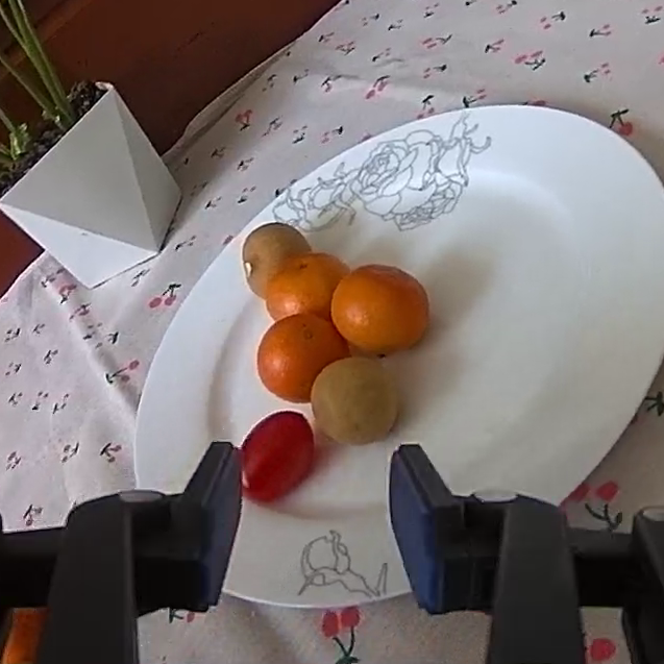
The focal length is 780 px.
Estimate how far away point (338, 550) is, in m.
0.202
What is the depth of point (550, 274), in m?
0.235
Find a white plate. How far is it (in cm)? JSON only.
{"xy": [535, 225], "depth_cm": 25.4}
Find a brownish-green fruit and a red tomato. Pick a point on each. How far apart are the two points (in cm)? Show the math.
Brownish-green fruit: at (355, 395), depth ≈ 22.1 cm
Red tomato: at (279, 446), depth ≈ 23.3 cm
Difference across the image ≈ 2.8 cm
Depth difference = 23.3 − 22.1 = 1.2 cm
Distance = √(difference across the image² + depth difference²) = √(2.8² + 1.2²) = 3.0 cm
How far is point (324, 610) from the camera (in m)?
0.204
